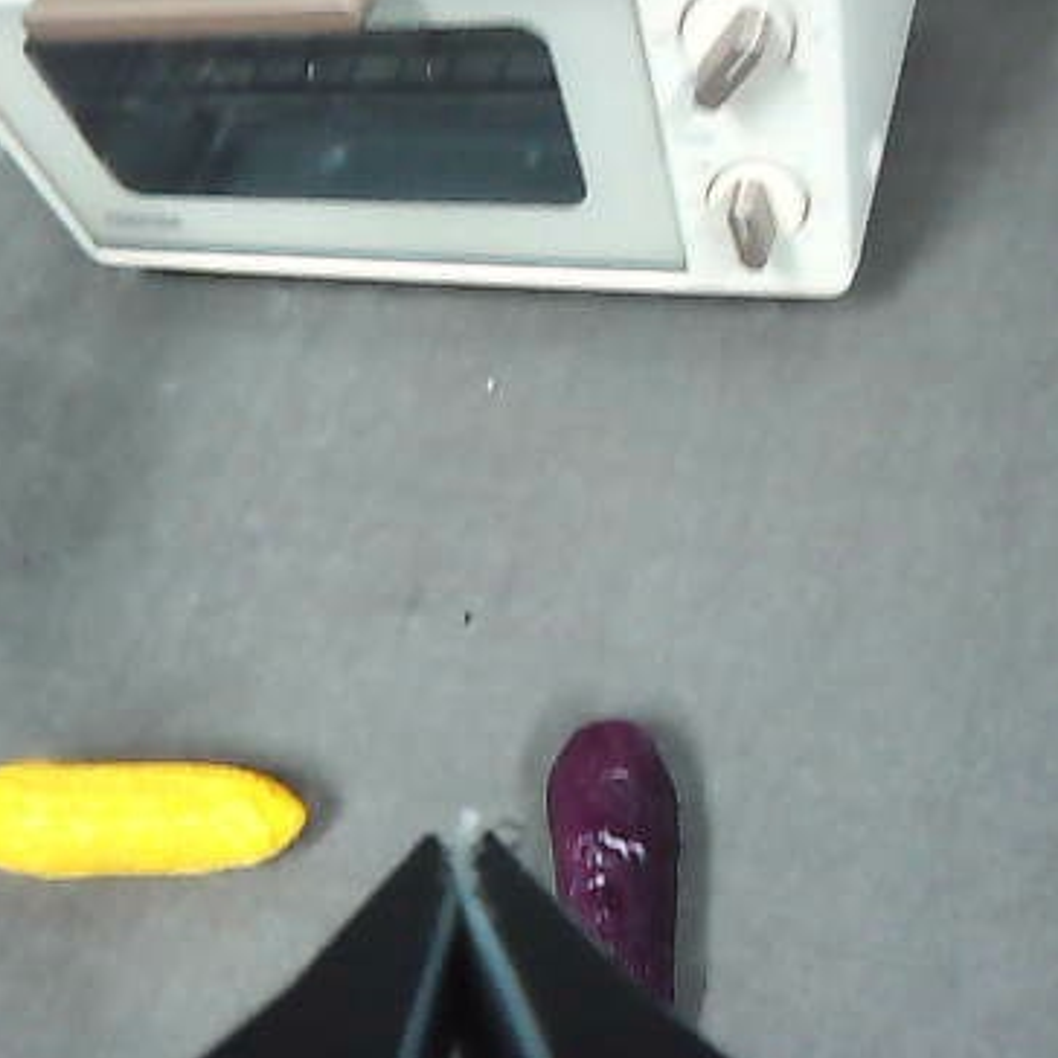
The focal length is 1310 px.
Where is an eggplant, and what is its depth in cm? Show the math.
Location: (617, 832)
Edge pixels: (553, 861), (678, 861)
Span in the image = 678 − 553 = 125 px
True span ≈ 4.1 cm
Depth = focal length × true span / span in the image = 1310 × 4.1 / 125 = 43.0 cm
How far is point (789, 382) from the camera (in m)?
0.53
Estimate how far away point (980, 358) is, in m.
0.51
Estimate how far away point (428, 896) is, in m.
0.11
